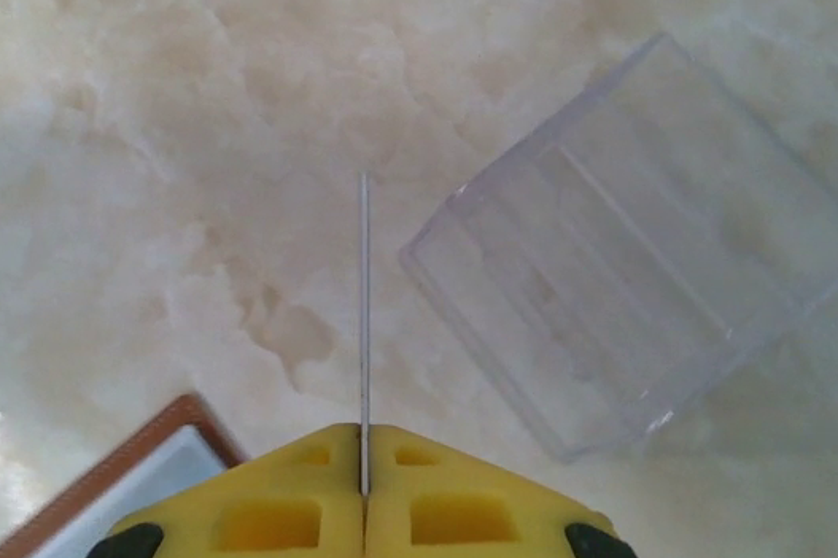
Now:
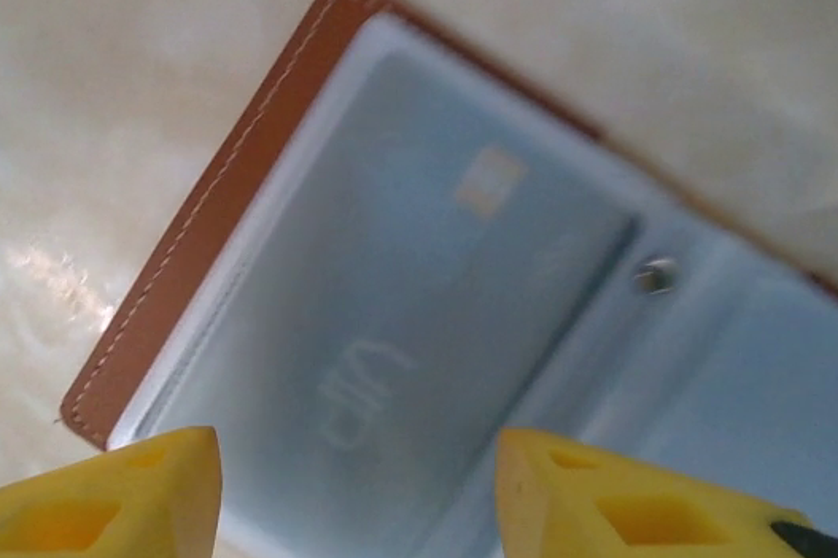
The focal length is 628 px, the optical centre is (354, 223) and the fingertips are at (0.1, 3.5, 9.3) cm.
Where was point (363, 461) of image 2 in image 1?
out of view
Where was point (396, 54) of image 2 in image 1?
[189, 447]
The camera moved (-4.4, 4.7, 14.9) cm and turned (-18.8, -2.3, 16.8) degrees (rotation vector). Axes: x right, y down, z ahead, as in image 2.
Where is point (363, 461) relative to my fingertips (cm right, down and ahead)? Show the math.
Match in image 1: out of view, so can't triangulate
Depth ≈ 11.5 cm
Right of the camera = (x - centre x) × depth / focal length = (363 - 354) × 11.5 / 628 = 0.2 cm
Down from the camera = (y - centre y) × depth / focal length = (461 - 223) × 11.5 / 628 = 4.4 cm
Offset = (right, down, depth) - fingertips = (0.2, 4.4, 11.5) - (0.1, 3.5, 9.3) = (0.1, 0.9, 2.2) cm
Between the fingers? no
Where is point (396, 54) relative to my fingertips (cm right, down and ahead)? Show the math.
Match in image 1: (189, 447)
Lens distortion: small
With the camera's turn undone = (189, 447) rotated by (18.8, 2.3, -16.8) degrees = (263, 265)
Parallax in y = 265 - 54 = 211 px
Pixels from centre = 265 - 223 = 42 px
Depth = (focal length × move down - pixels from centre × move ahead) / parallax = (628 × 4.7 - 42 × 14.9) / 211 = (2951.6 - 625.8) / 211 = 2325.8 / 211 = 11.0 cm
Right of the camera = (x - centre x) × depth / focal length = (396 - 354) × 11.0 / 628 = 0.7 cm
Down from the camera = (y - centre y) × depth / focal length = (54 - 223) × 11.0 / 628 = -3.0 cm
Offset = (right, down, depth) - fingertips = (0.7, -3.0, 11.0) - (0.1, 3.5, 9.3) = (0.6, -6.5, 1.7) cm
Between the fingers? no
